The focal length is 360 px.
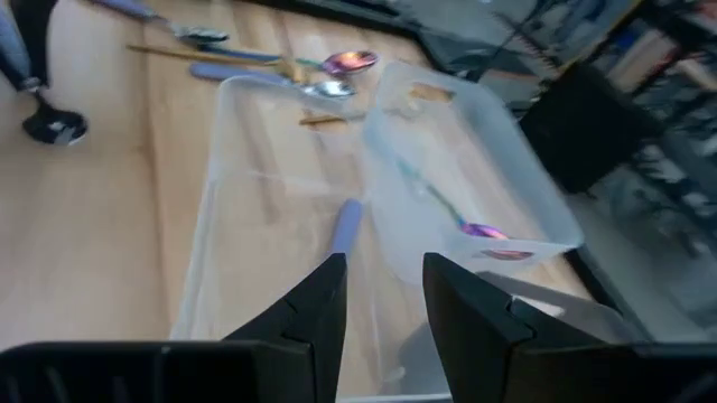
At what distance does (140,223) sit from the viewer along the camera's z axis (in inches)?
9.29

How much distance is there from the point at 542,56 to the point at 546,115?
79.09 inches

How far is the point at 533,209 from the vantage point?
0.42 m

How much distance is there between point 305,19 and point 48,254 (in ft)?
1.38

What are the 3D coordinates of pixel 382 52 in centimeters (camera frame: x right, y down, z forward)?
(3.9, -22.2, 53.3)

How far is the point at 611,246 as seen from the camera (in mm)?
2029

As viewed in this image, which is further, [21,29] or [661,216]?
[661,216]

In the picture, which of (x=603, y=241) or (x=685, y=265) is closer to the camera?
(x=603, y=241)

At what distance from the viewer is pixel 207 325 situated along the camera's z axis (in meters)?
0.21

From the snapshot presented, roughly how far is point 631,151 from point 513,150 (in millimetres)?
1930

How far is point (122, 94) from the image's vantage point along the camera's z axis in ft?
0.96

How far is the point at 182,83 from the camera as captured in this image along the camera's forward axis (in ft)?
1.08

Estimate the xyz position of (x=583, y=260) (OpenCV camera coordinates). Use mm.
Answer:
(244, 62, 389)

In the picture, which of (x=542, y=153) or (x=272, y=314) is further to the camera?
(x=542, y=153)

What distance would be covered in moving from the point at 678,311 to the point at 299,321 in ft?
8.49

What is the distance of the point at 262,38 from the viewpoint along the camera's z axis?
1.397ft

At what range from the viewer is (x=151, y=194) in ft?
0.82

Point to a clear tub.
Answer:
(242,234)

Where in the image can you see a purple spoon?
[483,231]
